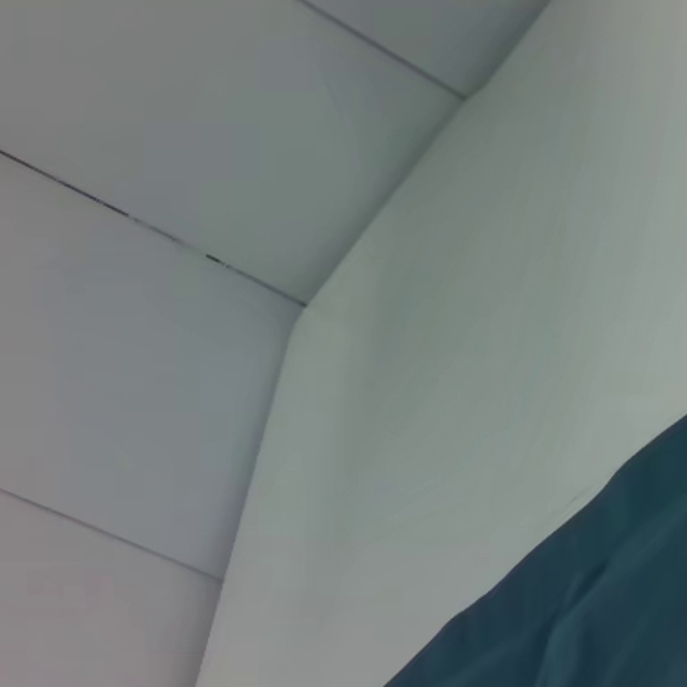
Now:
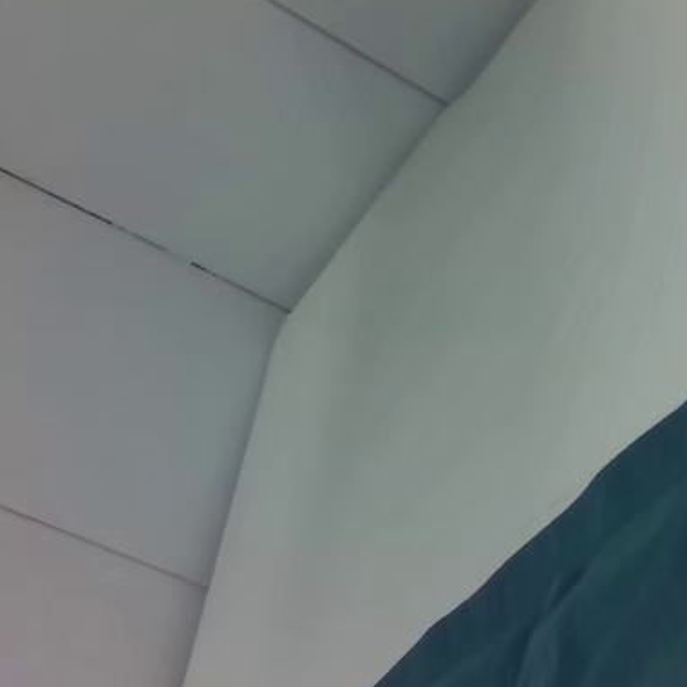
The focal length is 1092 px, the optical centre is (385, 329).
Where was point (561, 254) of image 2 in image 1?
[581, 248]
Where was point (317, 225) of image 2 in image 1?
[332, 218]
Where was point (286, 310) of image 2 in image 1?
[302, 303]
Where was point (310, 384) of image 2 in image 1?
[325, 377]
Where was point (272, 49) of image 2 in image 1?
[289, 42]
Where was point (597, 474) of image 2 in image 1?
[618, 470]
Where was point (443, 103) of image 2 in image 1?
[462, 98]
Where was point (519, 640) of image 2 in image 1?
[539, 636]
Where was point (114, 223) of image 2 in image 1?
[130, 215]
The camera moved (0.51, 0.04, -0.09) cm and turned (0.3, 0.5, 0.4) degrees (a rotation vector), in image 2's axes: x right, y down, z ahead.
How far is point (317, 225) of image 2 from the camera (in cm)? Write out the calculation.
Same point in image 1: (332, 218)
Lens distortion: small
Corrected for the turn = (332, 218) rotated by (-0.3, -0.5, -0.4) degrees = (322, 224)
Disparity in x = 322 - 317 = 5 px, too small to triangulate
Depth ~ 121.2 cm
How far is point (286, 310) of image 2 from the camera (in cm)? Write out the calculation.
Same point in image 1: (302, 303)
Lens distortion: small
Corrected for the turn = (302, 303) rotated by (-0.3, -0.5, -0.4) degrees = (292, 309)
Disparity in x = 292 - 286 = 6 px, too small to triangulate
Depth ~ 129.8 cm
